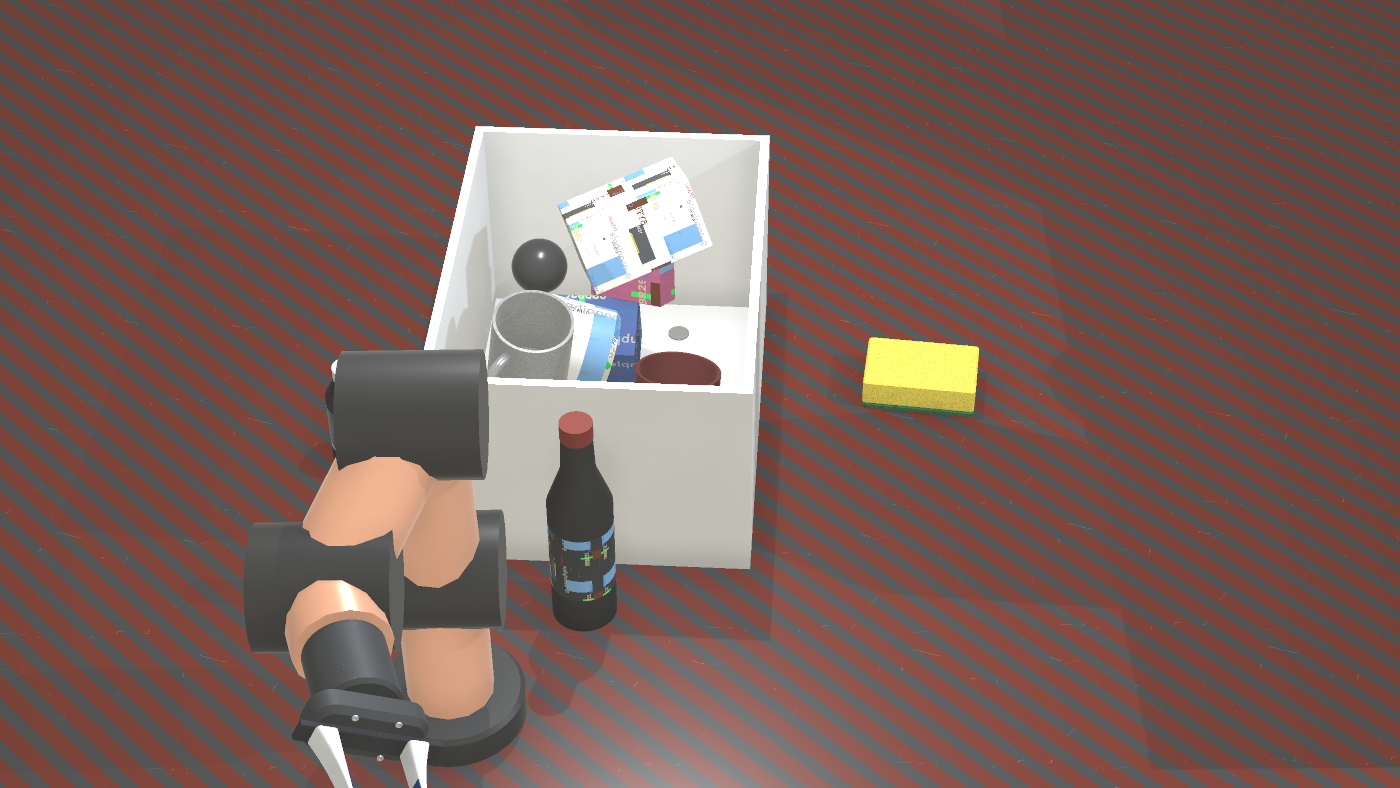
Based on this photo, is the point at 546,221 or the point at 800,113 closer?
the point at 546,221

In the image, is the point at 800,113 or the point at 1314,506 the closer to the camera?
the point at 1314,506

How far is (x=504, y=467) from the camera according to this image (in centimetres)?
214.3

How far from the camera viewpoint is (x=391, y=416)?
5.697ft

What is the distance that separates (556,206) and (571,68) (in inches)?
18.75

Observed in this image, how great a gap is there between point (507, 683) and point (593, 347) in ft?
1.211

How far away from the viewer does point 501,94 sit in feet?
9.249

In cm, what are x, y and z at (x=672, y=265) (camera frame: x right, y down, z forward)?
(-2.8, -12.9, 234.9)

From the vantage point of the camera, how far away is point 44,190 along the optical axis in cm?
267.3

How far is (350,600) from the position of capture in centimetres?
171.3

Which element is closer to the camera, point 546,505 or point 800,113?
point 546,505

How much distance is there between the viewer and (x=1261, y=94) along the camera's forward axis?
2815 millimetres

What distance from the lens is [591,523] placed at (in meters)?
2.063

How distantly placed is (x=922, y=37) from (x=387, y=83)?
26.19 inches

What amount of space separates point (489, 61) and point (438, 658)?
43.34 inches

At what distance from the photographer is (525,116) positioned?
2.783 meters

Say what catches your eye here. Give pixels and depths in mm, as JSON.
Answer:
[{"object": "sponge", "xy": [920, 377], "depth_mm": 2367}, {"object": "ball", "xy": [539, 265], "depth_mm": 2348}]

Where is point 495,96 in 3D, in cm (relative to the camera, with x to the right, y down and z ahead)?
(-24.7, -35.9, 281.6)
